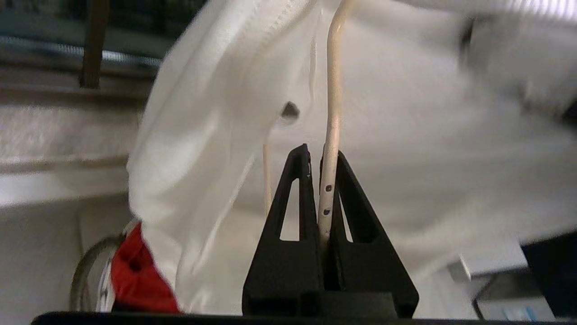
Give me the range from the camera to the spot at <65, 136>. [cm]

46.0 cm.

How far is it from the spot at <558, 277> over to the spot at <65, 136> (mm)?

919 mm.

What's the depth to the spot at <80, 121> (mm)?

478 mm.

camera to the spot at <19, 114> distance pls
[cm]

43.1 cm.

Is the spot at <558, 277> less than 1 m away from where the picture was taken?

Yep.

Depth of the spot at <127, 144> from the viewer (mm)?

519 mm.

